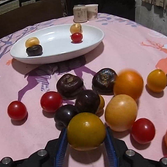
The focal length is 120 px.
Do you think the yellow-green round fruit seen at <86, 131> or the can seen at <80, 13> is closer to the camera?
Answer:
the yellow-green round fruit
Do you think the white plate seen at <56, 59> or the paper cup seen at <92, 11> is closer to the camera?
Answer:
the white plate
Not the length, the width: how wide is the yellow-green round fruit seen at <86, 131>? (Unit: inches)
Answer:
about 1.4 inches
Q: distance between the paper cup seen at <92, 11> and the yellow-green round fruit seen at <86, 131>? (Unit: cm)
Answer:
about 59.8 centimetres
